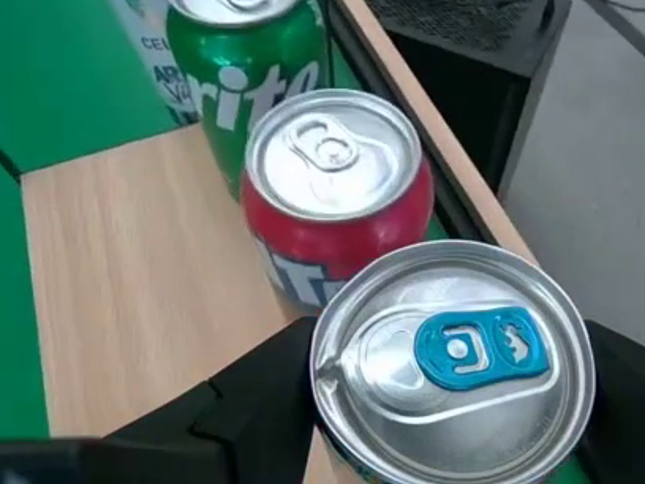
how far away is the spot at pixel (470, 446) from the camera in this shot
80 millimetres
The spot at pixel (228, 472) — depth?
62 millimetres
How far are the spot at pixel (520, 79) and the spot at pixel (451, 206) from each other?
603 millimetres
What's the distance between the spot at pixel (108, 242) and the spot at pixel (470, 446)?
264 millimetres
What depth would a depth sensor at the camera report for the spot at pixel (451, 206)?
316 millimetres
